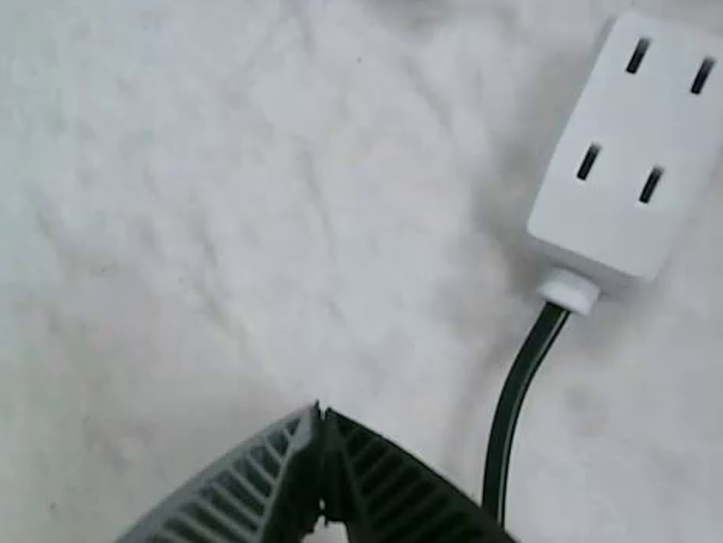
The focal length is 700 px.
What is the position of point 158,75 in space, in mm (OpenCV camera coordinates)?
(-48, -47, 169)

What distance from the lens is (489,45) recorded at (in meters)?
0.148

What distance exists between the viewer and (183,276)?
0.160 m

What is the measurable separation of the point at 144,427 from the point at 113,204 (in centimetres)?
5.3

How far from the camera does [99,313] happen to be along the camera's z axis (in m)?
0.165

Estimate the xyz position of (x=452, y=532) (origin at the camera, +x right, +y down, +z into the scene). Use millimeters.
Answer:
(12, 35, 94)

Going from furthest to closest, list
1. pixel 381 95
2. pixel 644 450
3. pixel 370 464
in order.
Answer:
pixel 381 95 > pixel 644 450 > pixel 370 464

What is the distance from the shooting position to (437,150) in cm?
14.8

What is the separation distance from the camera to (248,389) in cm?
15.3

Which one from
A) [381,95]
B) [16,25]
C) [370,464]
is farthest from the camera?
[16,25]

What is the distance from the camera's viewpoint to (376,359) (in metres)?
0.147

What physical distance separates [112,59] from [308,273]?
0.075m

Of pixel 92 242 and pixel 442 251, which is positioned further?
pixel 92 242

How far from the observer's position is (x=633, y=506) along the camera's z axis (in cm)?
13.0

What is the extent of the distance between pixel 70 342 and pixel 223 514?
86 millimetres

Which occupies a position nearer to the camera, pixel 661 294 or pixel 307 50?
pixel 661 294

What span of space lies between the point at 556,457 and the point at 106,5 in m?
0.148

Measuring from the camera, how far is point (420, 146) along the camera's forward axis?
0.149 m

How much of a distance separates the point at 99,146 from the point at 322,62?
0.059 meters

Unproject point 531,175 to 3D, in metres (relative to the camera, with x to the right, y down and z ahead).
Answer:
(0.034, -0.019, 0.143)

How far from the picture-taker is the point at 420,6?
153mm

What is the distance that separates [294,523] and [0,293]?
111mm

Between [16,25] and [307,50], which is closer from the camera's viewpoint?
[307,50]
